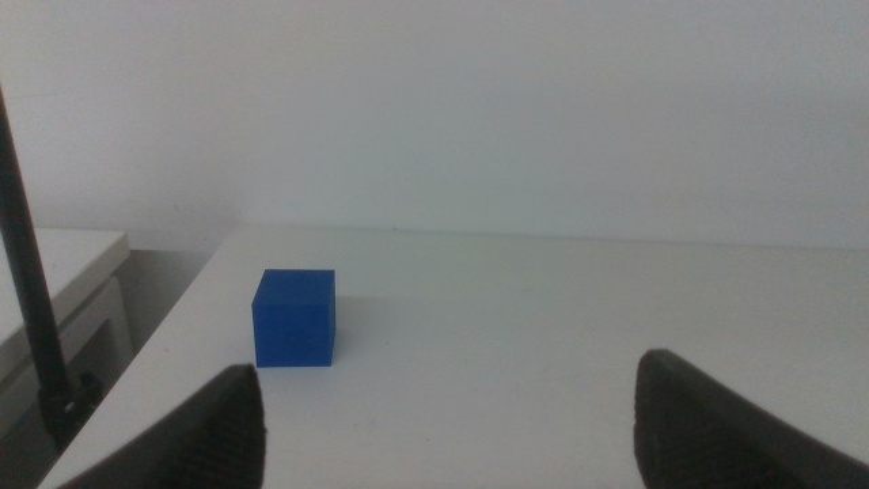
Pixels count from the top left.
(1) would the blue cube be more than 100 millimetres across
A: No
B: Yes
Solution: A
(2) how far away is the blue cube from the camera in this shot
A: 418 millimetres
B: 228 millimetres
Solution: A
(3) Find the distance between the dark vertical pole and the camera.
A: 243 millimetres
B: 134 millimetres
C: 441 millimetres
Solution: C
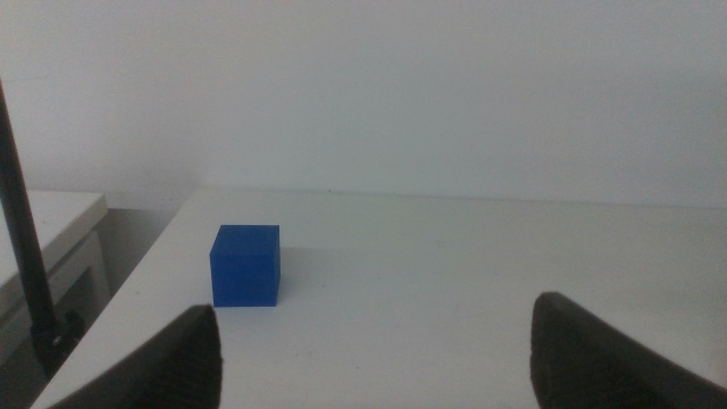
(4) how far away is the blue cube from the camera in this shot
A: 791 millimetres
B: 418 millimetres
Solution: B
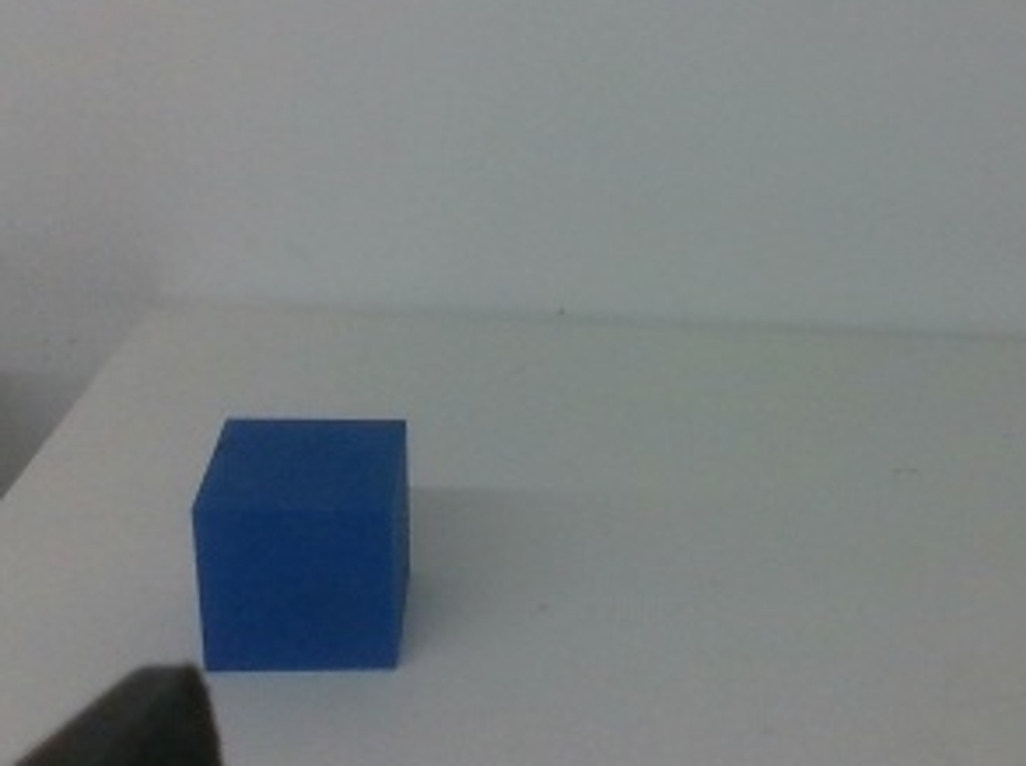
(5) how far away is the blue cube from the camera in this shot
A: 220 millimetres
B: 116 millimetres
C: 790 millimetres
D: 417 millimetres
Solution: D
